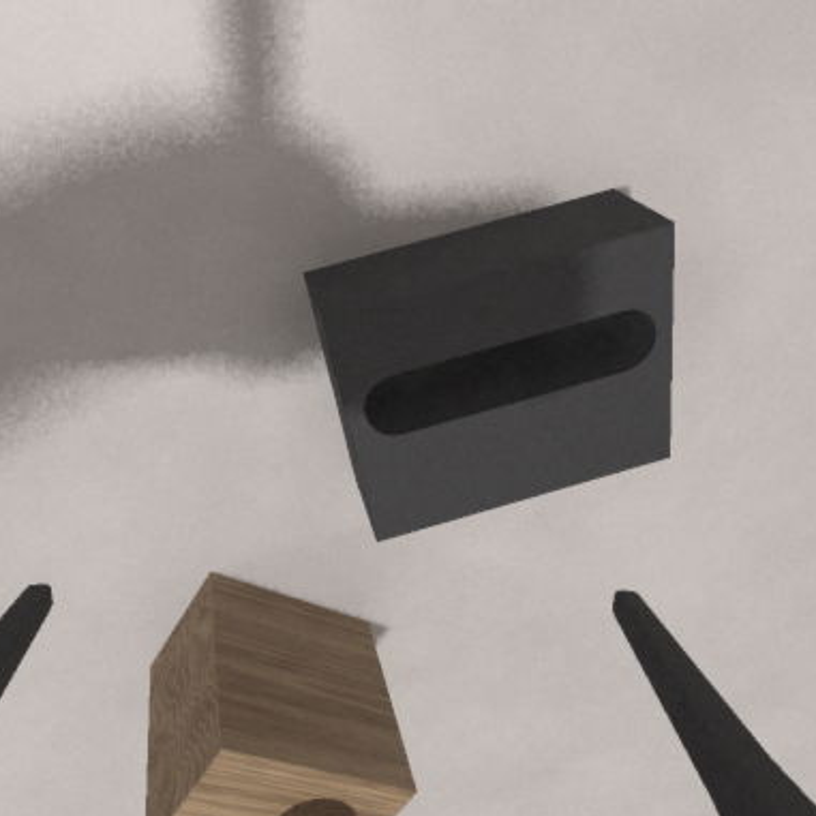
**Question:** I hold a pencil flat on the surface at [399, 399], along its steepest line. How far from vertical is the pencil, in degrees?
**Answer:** 0

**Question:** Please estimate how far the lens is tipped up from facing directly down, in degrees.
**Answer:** 34

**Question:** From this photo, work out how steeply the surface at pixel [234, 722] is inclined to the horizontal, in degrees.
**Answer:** 90

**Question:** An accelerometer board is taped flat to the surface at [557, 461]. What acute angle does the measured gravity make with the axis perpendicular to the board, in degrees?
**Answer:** 0

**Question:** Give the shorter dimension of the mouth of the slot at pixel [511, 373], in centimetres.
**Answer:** 1.9

